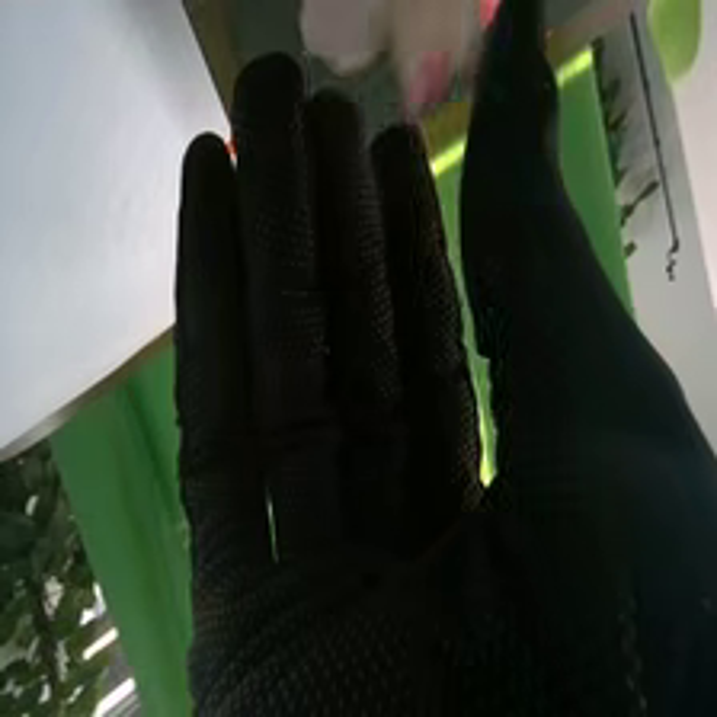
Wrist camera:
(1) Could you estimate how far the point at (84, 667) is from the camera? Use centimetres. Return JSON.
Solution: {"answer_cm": 243.7}
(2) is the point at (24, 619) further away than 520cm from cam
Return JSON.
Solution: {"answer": false}
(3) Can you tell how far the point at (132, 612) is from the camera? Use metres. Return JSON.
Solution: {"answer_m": 1.162}
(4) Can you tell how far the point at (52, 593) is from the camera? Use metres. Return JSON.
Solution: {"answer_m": 2.330}
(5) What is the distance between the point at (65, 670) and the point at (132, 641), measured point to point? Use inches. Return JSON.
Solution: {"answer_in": 72.1}
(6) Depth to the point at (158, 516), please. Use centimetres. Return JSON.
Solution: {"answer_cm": 120.2}
